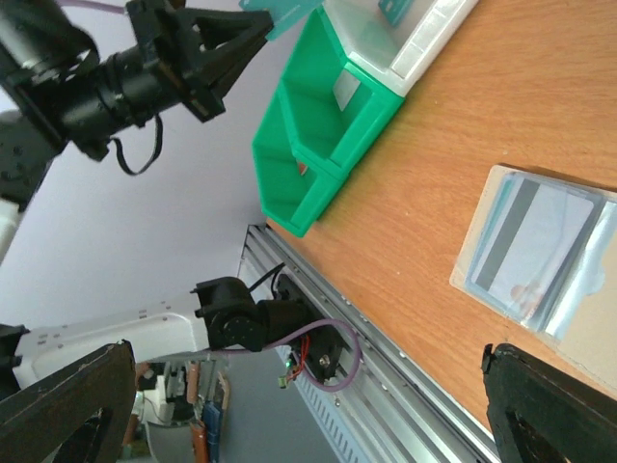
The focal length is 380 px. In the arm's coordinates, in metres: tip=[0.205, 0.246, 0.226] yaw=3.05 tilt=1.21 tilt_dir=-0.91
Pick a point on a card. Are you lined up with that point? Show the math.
Card: pixel (535, 241)
Spot straight below the gripper: right of the image
Offset right in the image ~ -0.053 m
Offset up in the image ~ 0.071 m
Image right, in the arm's axes = (cos(yaw), sin(yaw)) = (cos(3.05), sin(3.05)) = (-0.996, 0.091)
Image up, in the arm's axes = (-sin(yaw), cos(yaw)) = (-0.091, -0.996)
Move = offset right * image right + offset up * image up = -0.053 * (-0.996, 0.091) + 0.071 * (-0.091, -0.996) = (0.046, -0.076) m
Target = tip + move = (0.205, 0.246) + (0.046, -0.076) = (0.251, 0.170) m
Distance to move = sqrt(0.046**2 + (-0.076)**2) = 0.089 m
Lined up (within 0.02 m)? 0.089 >= 0.02, so no
